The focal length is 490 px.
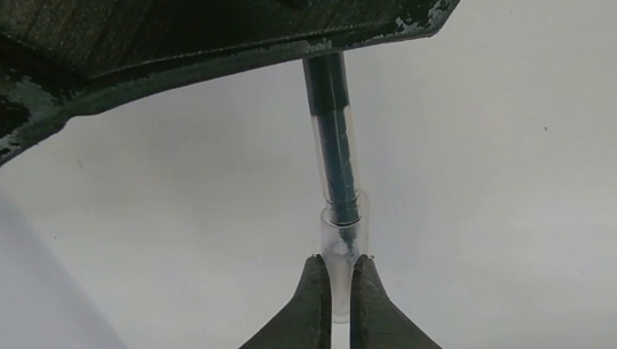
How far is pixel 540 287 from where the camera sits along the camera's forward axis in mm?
316

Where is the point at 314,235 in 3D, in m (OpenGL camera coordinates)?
(0.005, -0.049, -0.393)

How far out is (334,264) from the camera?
132 millimetres

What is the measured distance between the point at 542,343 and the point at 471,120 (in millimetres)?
187

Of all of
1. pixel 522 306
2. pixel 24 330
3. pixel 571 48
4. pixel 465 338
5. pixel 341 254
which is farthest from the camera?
pixel 24 330

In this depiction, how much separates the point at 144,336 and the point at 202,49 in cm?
65.1

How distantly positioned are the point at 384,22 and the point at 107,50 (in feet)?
0.183

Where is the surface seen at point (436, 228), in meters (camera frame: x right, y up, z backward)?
(0.089, -0.037, -0.332)

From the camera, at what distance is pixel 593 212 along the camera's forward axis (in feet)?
0.884

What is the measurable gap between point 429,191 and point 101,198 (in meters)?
0.350

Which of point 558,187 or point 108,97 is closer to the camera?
point 108,97

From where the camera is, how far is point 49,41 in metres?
0.083

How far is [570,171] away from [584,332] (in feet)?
0.431

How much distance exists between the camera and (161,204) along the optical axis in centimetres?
47.0

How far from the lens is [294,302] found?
102 millimetres

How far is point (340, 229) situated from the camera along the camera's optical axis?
0.133 m

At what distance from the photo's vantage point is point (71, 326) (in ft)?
2.218

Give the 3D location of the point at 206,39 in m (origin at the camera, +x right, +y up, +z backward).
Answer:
(-0.019, 0.025, -0.096)

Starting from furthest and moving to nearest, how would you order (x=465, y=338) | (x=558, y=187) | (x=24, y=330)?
(x=24, y=330), (x=465, y=338), (x=558, y=187)

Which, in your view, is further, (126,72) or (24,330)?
(24,330)

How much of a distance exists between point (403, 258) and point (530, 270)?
0.297 ft

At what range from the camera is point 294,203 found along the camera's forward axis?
384 mm

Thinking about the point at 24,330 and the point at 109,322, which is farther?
the point at 109,322
